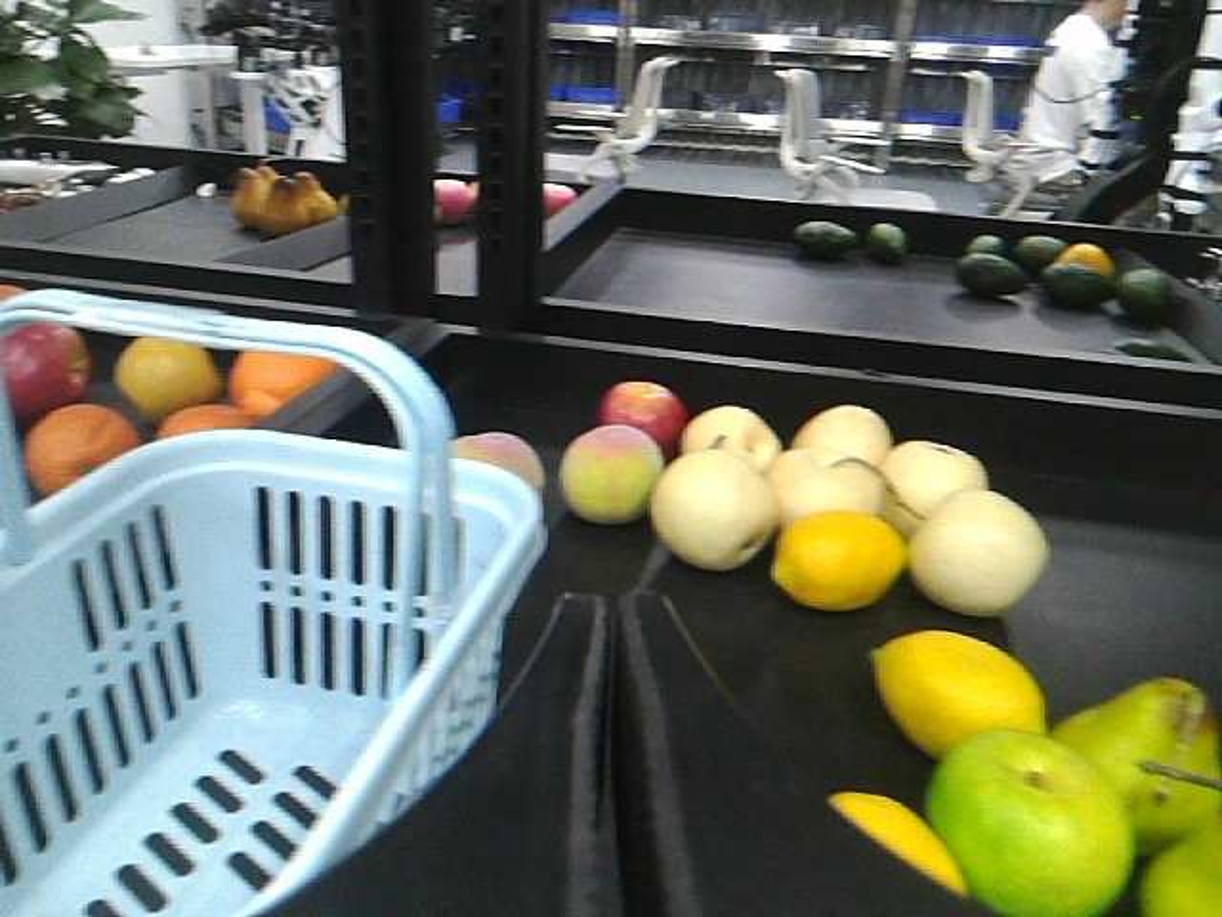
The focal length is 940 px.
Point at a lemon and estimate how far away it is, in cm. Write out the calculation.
Pixel: (948, 686)
Edge pixels: (884, 704), (1025, 670)
Size in the image = √((1025 - 884)² + (704 - 670)²) = 145 px
Actual size ≈ 7.2 cm
Depth = focal length · actual size / size in the image = 940 · 7.2 / 145 = 46.7 cm
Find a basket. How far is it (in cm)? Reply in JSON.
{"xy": [252, 619], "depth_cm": 48.2}
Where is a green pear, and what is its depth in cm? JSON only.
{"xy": [1159, 721], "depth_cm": 41.8}
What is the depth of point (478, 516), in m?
0.433
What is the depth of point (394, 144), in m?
0.898
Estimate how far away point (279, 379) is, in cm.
78.0
